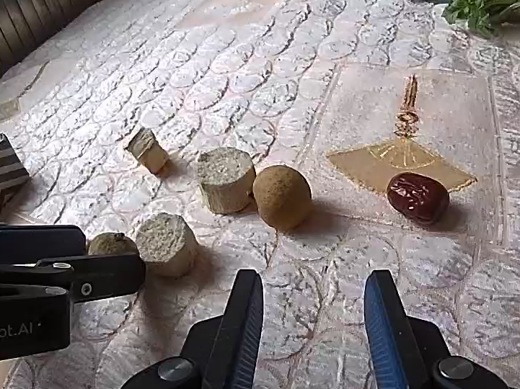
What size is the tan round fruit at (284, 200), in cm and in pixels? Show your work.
Actual size ≈ 2.9 cm
Opposite edges: (273, 165), (293, 227)
Size in pixels = √((293 - 273)² + (227 - 165)²) = 65 px
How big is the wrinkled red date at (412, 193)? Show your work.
Actual size ≈ 2.8 cm
Opposite edges: (389, 182), (445, 210)
Size in pixels = √((445 - 389)² + (210 - 182)²) = 63 px
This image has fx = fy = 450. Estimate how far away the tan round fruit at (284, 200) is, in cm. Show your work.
Distance = focal length · actual size / size in pixels = 450 · 2.9 / 65 = 20.1 cm
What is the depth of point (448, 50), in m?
0.297
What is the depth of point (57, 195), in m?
0.253
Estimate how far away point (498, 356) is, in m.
0.139
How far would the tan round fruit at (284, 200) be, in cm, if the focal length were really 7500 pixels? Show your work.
Distance = focal length · actual size / size in pixels = 7500 · 2.9 / 65 = 334.6 cm
